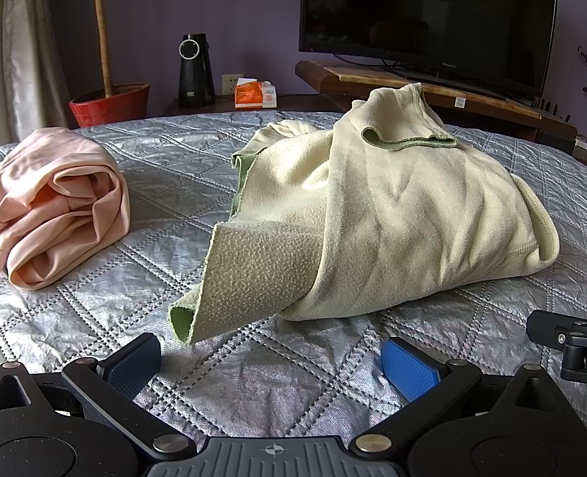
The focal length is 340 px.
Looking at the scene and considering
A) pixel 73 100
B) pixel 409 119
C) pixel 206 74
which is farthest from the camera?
pixel 206 74

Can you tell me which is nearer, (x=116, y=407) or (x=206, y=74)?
(x=116, y=407)

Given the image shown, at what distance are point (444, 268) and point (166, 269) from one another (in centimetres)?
13.9

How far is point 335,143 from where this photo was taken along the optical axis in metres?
0.197

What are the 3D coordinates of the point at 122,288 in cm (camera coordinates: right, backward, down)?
(-8.7, -15.9, 2.5)

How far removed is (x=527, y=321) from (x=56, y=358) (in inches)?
9.00

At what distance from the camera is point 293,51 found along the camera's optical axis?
1087mm

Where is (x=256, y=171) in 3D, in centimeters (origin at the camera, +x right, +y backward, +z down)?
(-2.2, -20.4, -4.1)

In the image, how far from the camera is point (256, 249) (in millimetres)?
123

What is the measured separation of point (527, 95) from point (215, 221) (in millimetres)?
1458

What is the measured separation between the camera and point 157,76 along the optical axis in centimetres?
104.5

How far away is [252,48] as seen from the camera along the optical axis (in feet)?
3.471

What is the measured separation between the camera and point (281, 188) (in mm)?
196

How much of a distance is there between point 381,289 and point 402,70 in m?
1.059

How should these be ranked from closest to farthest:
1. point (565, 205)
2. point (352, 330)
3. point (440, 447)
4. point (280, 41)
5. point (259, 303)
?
point (440, 447)
point (259, 303)
point (352, 330)
point (565, 205)
point (280, 41)

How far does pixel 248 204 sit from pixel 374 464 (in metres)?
0.162

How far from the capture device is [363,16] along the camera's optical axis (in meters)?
0.820

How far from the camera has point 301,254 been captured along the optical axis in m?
0.127

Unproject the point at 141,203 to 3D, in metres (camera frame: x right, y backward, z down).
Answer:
(-0.110, -0.232, -0.027)

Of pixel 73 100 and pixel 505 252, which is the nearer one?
pixel 505 252

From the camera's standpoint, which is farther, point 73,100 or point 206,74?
point 206,74

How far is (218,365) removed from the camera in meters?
0.127

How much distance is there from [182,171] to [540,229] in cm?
27.1
